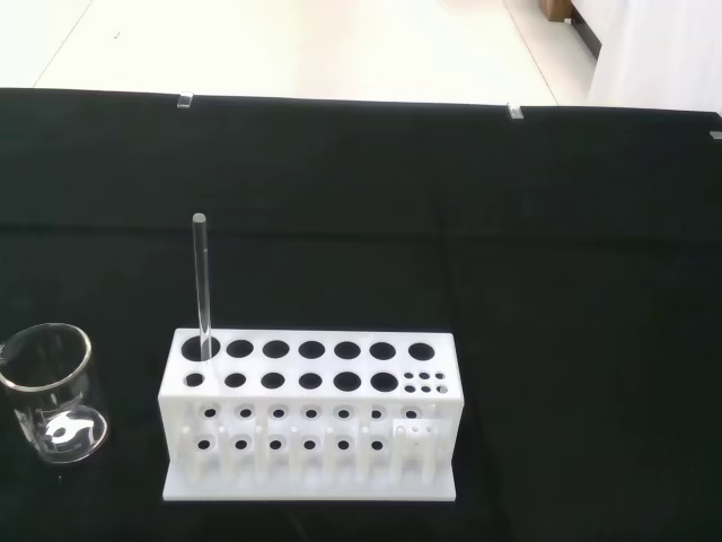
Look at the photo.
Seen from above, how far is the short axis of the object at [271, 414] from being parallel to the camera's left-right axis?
About 85°.
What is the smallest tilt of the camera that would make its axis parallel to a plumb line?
About 49°.
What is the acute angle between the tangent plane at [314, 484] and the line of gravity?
About 84°.
